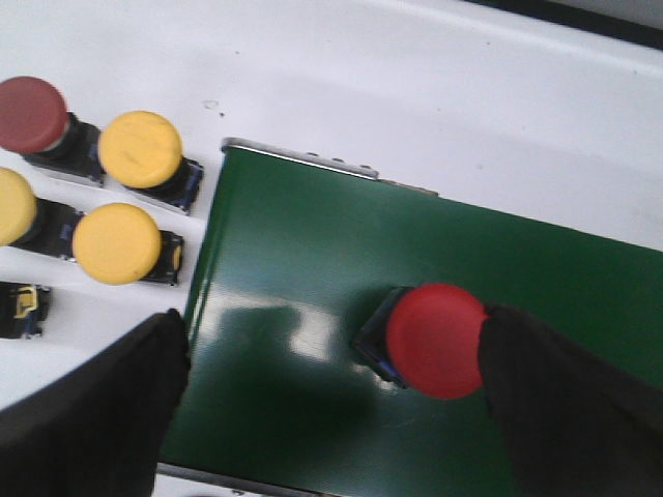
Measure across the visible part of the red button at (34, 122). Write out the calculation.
Actual size: about 3.6 cm
Opposite edges: (34, 78), (34, 152)
Apparent size = 152 - 78 = 74 px
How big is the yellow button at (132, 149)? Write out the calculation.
Actual size: about 3.8 cm
Opposite edges: (98, 149), (181, 149)
Apparent size = 181 - 98 = 83 px
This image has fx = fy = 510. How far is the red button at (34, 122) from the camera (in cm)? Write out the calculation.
Distance from the camera = focal length * actual size / apparent size = 510 * 3.6 / 74 = 24.8 cm
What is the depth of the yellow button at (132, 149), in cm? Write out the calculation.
Distance from the camera = focal length * actual size / apparent size = 510 * 3.8 / 83 = 23.3 cm
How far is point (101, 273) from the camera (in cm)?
23.1
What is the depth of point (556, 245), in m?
0.26
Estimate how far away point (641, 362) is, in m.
0.26
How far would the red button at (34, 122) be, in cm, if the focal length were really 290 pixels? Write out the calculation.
Distance from the camera = focal length * actual size / apparent size = 290 * 3.6 / 74 = 14.1 cm
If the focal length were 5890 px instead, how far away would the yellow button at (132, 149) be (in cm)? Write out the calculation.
Distance from the camera = focal length * actual size / apparent size = 5890 * 3.8 / 83 = 269.7 cm
